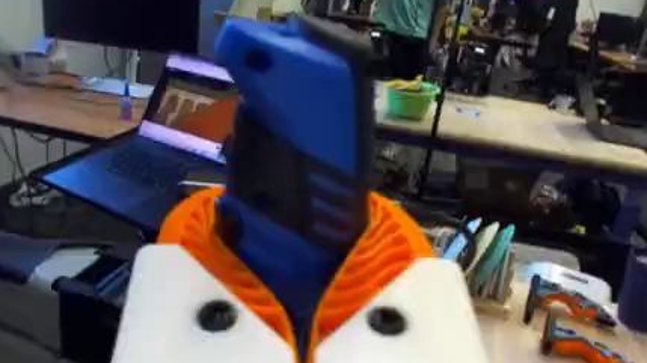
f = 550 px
Prompt: Q: distance between the spot at pixel (163, 125) and the spot at pixel (530, 161)?
1: 2.69 m
2: 0.37 m
3: 0.72 m
4: 1.39 m
Response: 4

Prompt: Q: distance between the spot at pixel (495, 142) and the spot at pixel (15, 89)?
1: 13.65 m
2: 3.31 m
3: 6.72 m
4: 1.63 m
Response: 4

Prompt: Q: distance between the spot at pixel (86, 104) and the spot at pixel (539, 276)?
1: 0.69 m
2: 0.34 m
3: 2.90 m
4: 1.42 m
Response: 4

Prompt: What's the distance to the spot at pixel (15, 89) from the camera position?
1: 1.70 m
2: 0.87 m
Response: 1

